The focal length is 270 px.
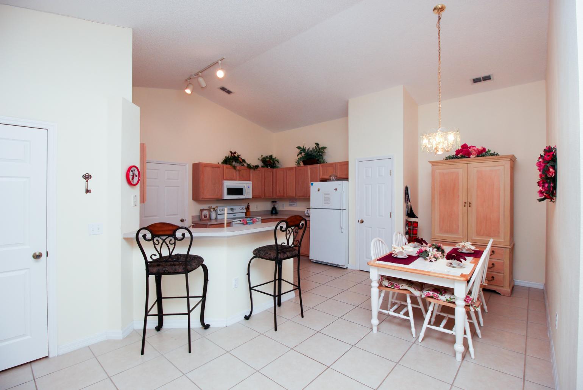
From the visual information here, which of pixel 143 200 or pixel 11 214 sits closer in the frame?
pixel 11 214

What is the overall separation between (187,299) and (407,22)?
12.8ft

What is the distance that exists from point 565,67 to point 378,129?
3.10 m

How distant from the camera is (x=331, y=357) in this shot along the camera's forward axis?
2373 mm

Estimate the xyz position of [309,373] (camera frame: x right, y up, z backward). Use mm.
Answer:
(143, -1420, -2154)

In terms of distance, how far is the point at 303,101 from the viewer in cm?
541

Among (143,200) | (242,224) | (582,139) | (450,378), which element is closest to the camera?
(582,139)

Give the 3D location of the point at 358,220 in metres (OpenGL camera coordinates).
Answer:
(1.23, -0.46, -4.99)

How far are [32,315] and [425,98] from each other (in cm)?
583

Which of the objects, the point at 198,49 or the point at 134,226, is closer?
the point at 134,226

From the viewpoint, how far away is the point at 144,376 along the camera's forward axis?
2.12 meters

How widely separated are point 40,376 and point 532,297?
542 cm

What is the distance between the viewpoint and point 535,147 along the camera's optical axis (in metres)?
3.98

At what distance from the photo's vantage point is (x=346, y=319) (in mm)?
3086

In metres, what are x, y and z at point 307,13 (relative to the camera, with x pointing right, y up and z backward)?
(0.18, 2.05, -3.07)

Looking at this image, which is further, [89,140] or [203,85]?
[203,85]

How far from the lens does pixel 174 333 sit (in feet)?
9.16

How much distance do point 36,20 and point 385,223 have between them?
489 centimetres

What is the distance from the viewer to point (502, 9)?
2834 mm

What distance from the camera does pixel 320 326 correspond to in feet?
9.58

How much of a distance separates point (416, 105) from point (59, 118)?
5169 mm

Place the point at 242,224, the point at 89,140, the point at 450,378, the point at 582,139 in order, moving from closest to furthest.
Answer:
1. the point at 582,139
2. the point at 450,378
3. the point at 89,140
4. the point at 242,224

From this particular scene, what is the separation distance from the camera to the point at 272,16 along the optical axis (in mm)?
3059
